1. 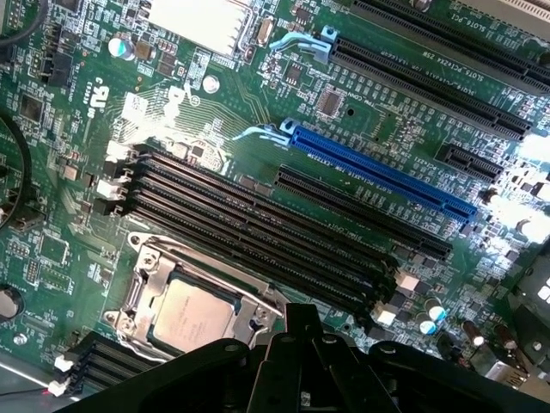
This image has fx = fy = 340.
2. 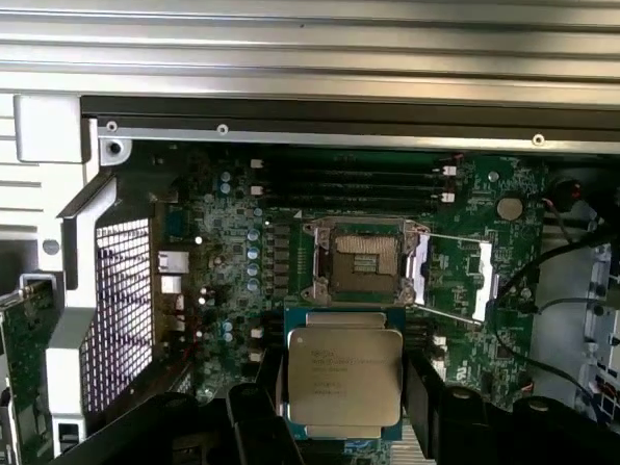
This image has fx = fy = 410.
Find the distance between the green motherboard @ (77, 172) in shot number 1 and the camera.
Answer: 17.8 cm.
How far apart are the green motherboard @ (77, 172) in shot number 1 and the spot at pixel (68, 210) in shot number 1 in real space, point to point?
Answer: 2.4 cm.
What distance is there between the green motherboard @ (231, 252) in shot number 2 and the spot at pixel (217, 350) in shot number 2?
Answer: 8.7 cm.
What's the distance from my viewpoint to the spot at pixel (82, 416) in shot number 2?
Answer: 20.0 cm.
